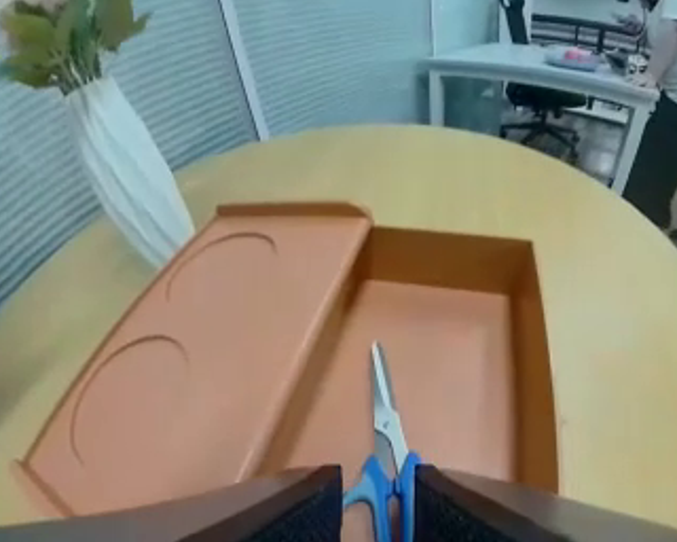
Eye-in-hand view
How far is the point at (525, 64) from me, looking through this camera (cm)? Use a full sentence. From the lens, the point at (525, 64) is about 108.9 centimeters away.
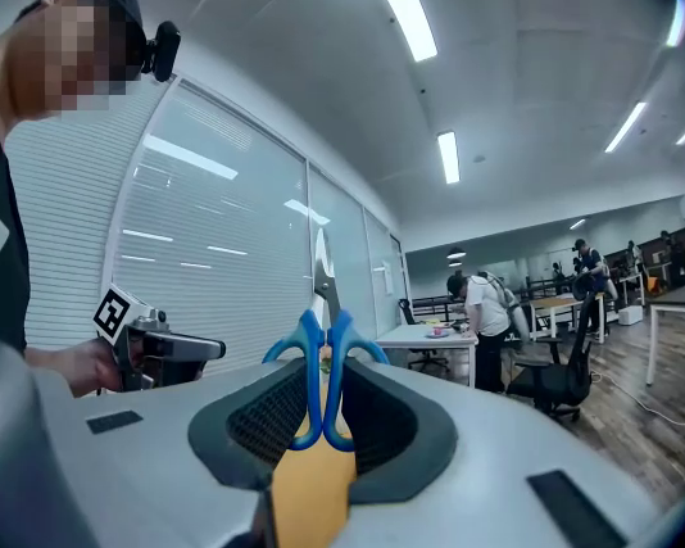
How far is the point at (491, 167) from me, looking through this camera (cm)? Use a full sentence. From the lens, the point at (491, 167) is about 333.2 centimeters away.
